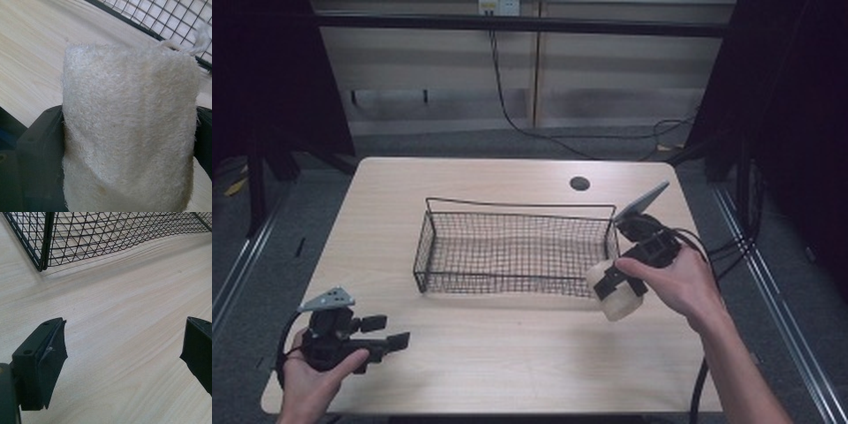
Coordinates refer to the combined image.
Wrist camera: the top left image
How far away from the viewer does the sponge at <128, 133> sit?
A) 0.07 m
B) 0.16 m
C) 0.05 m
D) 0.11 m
A
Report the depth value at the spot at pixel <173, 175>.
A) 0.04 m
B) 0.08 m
B
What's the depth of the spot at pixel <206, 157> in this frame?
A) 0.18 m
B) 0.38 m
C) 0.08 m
C
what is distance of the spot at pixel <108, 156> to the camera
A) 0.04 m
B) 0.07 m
B
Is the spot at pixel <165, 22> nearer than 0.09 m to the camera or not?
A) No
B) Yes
A
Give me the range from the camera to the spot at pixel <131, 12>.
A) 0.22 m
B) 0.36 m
A
